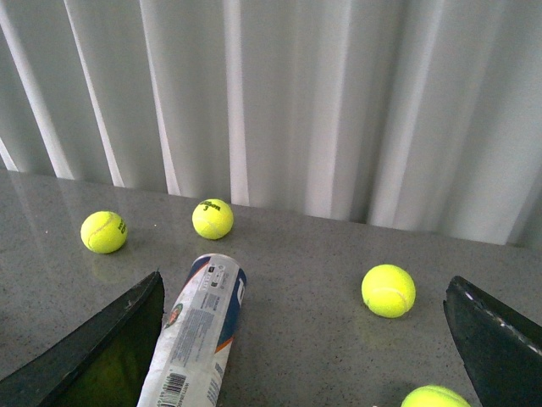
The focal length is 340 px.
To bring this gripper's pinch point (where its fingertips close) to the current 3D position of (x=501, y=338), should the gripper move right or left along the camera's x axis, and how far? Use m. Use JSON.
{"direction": "right", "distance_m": 0.046}

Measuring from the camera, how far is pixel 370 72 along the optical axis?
1.709ft

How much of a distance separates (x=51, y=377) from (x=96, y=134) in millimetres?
758

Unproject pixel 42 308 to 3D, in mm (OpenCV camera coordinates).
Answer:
(-310, 136, 453)

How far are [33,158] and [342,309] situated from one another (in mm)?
797

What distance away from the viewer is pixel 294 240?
1.970 ft

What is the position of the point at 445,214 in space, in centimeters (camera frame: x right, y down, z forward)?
(32.9, 1.4, 63.6)

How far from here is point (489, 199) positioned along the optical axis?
0.570 meters

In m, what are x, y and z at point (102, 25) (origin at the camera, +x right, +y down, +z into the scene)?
(-0.292, -0.314, 0.576)

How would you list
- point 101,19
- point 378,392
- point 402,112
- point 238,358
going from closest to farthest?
point 378,392 → point 238,358 → point 402,112 → point 101,19

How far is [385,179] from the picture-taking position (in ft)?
1.957

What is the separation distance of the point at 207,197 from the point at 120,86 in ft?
0.907

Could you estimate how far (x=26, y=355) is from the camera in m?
0.391

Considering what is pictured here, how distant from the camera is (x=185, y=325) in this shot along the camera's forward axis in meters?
0.343

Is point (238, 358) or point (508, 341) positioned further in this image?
point (238, 358)

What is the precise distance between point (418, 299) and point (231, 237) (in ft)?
1.042

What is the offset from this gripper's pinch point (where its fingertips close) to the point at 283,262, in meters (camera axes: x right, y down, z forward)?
(0.011, 0.066, 0.448)

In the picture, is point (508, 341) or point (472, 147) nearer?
point (508, 341)

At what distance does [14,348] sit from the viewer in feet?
1.309

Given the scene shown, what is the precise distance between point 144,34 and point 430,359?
64.8 cm

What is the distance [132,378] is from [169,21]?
591 mm

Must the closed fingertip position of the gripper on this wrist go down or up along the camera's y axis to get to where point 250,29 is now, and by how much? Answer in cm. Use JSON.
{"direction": "up", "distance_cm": 29.8}

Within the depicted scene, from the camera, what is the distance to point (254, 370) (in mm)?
382

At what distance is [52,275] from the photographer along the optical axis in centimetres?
50.7

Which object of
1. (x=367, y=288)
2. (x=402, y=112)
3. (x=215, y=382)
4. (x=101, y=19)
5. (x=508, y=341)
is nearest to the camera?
(x=508, y=341)

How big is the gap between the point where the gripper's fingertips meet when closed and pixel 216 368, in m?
0.266

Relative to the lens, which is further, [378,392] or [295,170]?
[295,170]
